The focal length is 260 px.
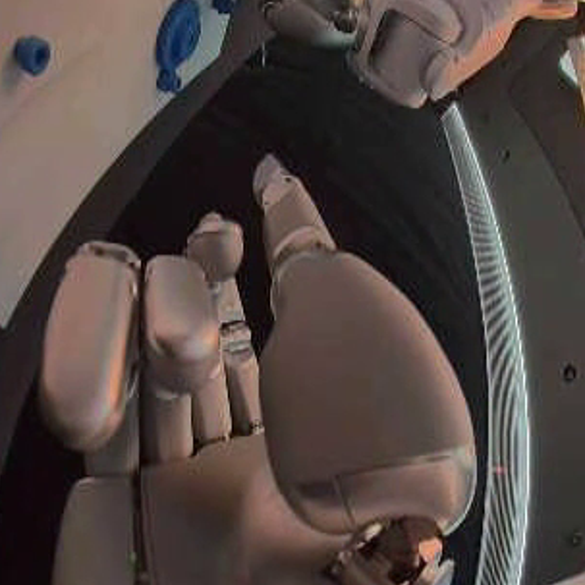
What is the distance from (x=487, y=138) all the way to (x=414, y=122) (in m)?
0.768

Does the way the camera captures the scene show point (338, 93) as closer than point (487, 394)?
No

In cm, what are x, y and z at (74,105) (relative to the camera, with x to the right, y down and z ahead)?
(-14.0, -9.7, 11.3)

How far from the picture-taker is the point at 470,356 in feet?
3.695

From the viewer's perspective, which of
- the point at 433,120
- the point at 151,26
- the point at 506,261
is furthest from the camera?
the point at 433,120

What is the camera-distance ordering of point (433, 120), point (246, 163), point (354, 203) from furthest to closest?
point (433, 120)
point (354, 203)
point (246, 163)

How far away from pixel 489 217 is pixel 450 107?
5.014 feet

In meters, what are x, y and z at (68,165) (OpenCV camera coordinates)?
(-0.162, -0.074, 0.136)

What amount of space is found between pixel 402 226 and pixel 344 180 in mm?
347

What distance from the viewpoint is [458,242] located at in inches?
57.72

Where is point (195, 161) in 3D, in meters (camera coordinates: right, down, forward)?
(-0.308, -0.339, 0.757)

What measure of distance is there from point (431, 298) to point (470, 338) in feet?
1.100

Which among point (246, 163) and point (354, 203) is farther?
point (354, 203)

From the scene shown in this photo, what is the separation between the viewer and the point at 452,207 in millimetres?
1620

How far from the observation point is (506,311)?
1231 mm

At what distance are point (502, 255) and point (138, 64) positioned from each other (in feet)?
6.326

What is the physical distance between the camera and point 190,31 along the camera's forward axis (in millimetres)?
181

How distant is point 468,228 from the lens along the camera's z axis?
5.426 ft

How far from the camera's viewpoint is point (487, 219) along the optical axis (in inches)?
61.69

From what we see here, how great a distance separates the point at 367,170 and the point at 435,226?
50.9 cm

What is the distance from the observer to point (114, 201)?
0.835ft

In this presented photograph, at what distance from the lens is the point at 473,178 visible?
1.804 metres

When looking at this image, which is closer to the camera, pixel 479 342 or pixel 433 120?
pixel 479 342
